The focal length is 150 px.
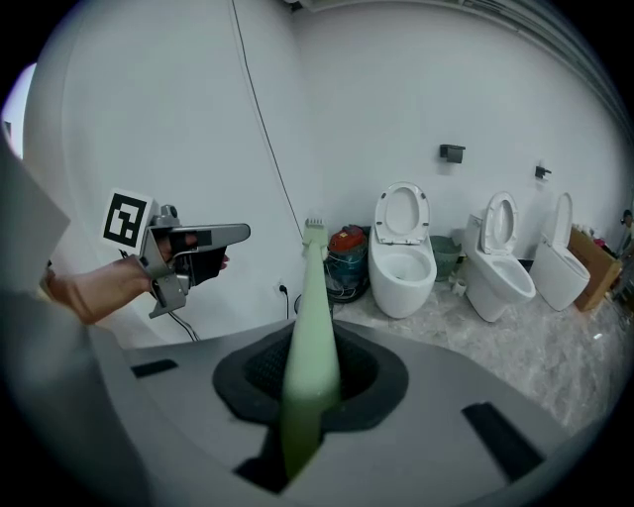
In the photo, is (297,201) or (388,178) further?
(388,178)

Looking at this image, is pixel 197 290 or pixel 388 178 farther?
pixel 388 178

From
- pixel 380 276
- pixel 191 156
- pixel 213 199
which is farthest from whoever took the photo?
pixel 380 276

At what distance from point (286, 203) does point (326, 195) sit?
0.61 meters

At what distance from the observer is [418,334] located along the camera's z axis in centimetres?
79.8

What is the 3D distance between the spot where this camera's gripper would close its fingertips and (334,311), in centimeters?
106.5

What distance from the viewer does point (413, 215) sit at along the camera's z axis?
91.2cm

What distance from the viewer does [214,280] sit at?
0.45 metres

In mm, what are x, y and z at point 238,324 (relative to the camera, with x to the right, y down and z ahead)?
(-321, 307, 536)

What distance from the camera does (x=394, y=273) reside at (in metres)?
1.04

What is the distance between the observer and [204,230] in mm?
156

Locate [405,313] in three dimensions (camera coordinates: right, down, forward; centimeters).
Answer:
(56.8, 40.9, 83.1)

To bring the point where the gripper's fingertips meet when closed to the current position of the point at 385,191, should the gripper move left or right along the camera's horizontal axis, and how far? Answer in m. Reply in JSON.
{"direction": "right", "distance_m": 0.467}

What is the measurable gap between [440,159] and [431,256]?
2.646ft

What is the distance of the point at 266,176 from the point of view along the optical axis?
68.2 centimetres

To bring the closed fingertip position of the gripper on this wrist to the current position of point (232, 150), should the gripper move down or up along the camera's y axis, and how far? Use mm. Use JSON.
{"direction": "up", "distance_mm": 440}

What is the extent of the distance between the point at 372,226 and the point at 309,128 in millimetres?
972

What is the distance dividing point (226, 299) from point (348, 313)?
84.3cm

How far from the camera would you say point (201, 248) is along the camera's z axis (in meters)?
0.16

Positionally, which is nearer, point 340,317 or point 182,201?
point 182,201

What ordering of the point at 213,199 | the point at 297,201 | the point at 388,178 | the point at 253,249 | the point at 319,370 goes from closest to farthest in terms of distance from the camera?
the point at 319,370 < the point at 213,199 < the point at 253,249 < the point at 297,201 < the point at 388,178

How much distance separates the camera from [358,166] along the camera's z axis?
1.14 m

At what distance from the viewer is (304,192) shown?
41.24 inches

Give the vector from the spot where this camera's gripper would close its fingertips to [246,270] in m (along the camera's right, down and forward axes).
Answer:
(-0.287, 0.036, 0.482)

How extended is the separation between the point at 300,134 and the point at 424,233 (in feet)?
3.69

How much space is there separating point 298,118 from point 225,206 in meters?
0.92

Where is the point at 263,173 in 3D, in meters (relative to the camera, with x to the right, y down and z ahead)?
(-0.257, -0.364, 0.653)
